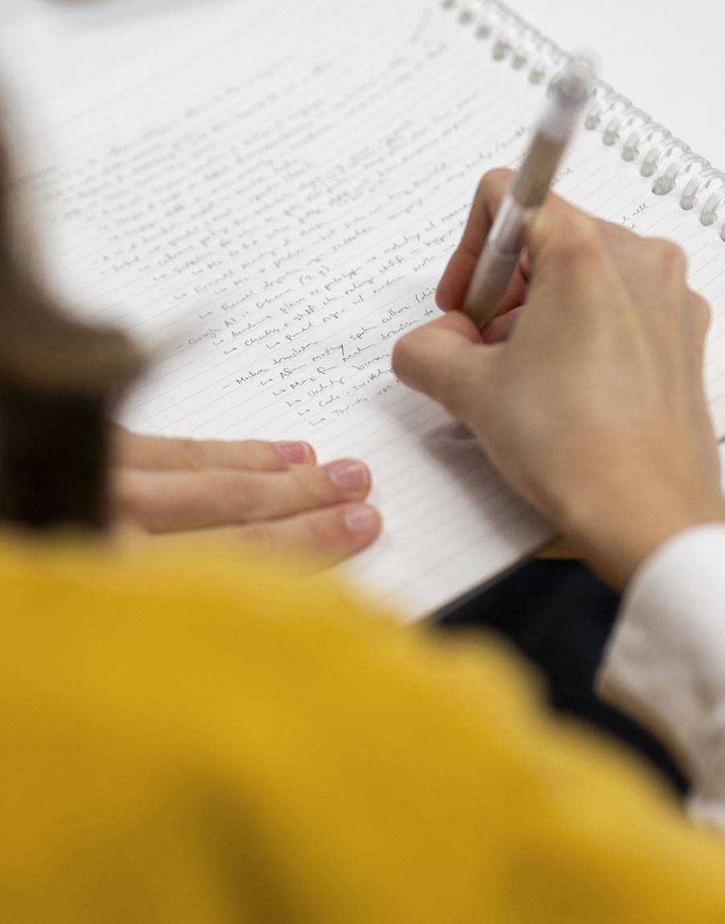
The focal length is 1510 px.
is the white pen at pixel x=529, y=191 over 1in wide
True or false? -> False.
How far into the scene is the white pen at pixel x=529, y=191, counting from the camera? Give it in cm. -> 50.1
